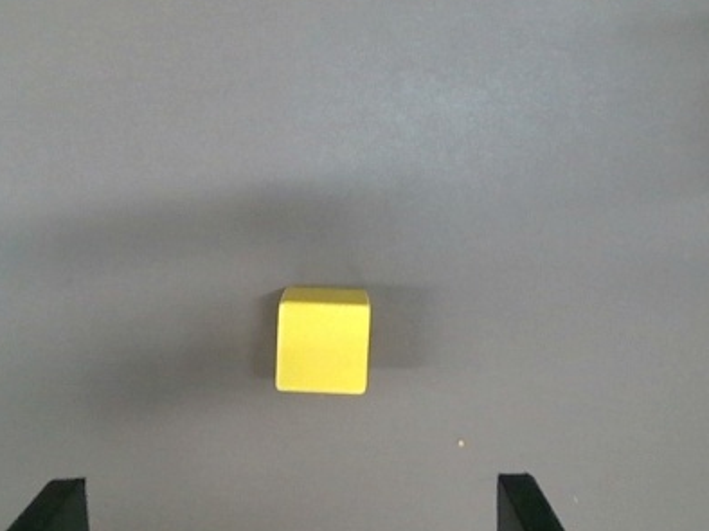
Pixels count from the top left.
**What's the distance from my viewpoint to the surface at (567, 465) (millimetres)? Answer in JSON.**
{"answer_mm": 438}

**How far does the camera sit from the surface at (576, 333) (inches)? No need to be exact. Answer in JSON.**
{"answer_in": 17}

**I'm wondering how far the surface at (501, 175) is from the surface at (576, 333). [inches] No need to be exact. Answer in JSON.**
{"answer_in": 4}

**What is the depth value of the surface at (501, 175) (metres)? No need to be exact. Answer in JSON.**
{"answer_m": 0.41}

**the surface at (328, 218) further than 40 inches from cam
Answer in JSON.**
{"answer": false}

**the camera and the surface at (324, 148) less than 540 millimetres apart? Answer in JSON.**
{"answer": true}

